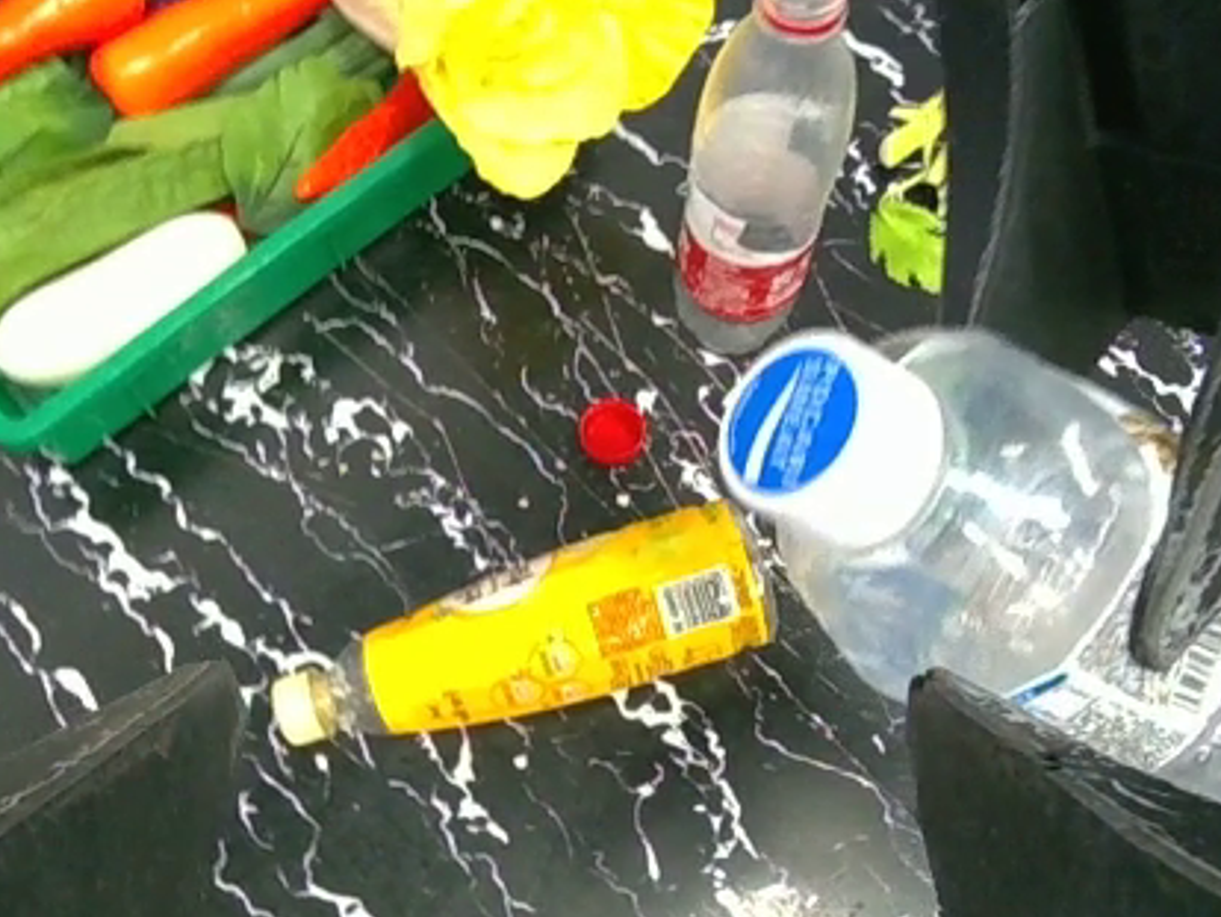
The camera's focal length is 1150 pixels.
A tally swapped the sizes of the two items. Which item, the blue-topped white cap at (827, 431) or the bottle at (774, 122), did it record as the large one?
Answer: The blue-topped white cap.
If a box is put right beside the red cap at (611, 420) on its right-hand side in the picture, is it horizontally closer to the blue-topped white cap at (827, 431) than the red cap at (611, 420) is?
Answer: Yes.
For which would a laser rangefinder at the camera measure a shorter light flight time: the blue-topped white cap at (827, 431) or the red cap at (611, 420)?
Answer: The blue-topped white cap.
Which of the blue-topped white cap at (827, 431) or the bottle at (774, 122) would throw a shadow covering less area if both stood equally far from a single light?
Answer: The blue-topped white cap.
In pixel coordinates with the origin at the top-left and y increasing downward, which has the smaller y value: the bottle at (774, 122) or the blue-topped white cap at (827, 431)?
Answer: The bottle.
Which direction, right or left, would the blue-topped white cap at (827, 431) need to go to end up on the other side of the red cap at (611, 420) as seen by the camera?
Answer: Left.
